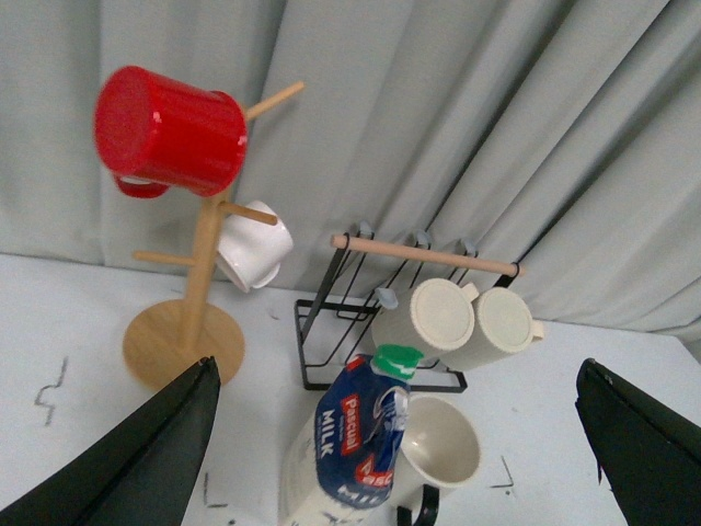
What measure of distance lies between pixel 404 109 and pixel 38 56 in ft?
0.99

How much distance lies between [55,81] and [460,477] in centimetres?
49.0

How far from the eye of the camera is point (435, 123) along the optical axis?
16.91 inches

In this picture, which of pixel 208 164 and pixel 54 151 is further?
pixel 54 151

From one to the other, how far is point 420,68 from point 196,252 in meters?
0.26

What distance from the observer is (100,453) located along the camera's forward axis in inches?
2.71

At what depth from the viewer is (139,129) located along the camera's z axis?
0.816ft

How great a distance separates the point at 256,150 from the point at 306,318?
24.6cm

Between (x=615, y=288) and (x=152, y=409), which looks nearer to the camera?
(x=152, y=409)

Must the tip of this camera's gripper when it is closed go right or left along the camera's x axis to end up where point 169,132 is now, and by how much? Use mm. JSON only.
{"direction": "left", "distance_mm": 115}

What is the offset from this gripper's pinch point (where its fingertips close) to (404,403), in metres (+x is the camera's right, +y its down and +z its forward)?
(0.026, 0.065, 0.181)

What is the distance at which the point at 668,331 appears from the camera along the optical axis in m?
0.87

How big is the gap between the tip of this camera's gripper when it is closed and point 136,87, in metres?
0.23

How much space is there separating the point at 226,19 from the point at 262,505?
0.41 m

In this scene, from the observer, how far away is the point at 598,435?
0.298ft

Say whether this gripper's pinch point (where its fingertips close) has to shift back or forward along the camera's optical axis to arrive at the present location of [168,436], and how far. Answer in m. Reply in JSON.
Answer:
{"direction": "back", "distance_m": 0.025}

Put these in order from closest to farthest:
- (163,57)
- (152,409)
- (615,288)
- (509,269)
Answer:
(152,409) → (163,57) → (509,269) → (615,288)

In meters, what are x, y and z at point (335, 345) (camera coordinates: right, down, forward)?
(-0.019, 0.098, 0.561)

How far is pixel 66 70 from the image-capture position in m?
0.34

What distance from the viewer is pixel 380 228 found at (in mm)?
516

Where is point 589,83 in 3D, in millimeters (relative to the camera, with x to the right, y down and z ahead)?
(225, -174, 406)

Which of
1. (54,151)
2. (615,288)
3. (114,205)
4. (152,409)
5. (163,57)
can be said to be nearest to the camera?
(152,409)

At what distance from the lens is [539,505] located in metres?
0.51

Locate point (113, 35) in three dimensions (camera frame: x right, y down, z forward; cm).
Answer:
(-17.5, -17.2, 31.9)

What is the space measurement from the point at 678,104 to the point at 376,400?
440 mm

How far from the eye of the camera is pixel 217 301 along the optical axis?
1.795ft

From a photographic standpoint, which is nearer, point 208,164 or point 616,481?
point 616,481
